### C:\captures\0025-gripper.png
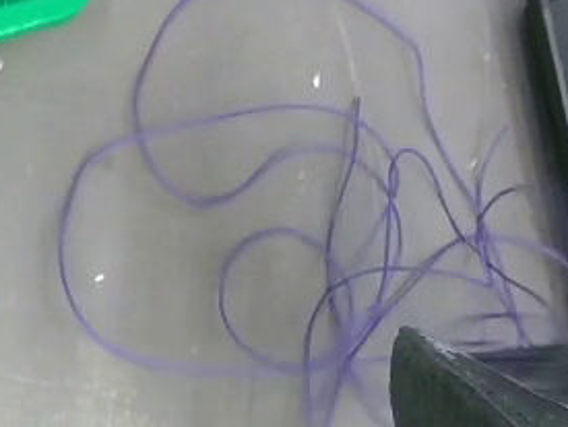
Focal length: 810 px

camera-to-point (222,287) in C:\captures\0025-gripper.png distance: 40.2 centimeters
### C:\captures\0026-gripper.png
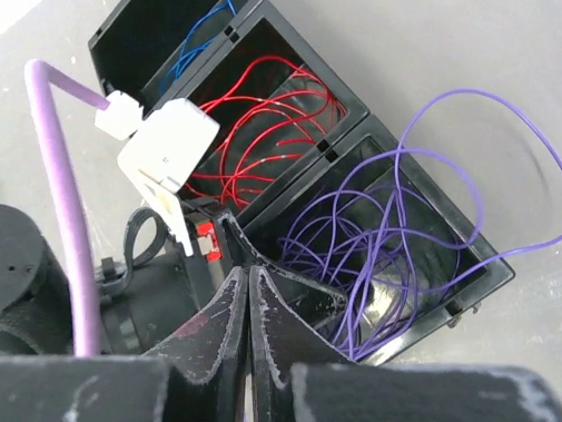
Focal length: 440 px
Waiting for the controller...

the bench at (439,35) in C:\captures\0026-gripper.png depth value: 33.4 centimeters
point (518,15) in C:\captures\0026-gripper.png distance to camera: 31.3 centimeters
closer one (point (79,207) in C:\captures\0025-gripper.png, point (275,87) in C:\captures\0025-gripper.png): Point (79,207) in C:\captures\0025-gripper.png
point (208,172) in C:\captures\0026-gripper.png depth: 40.6 centimeters
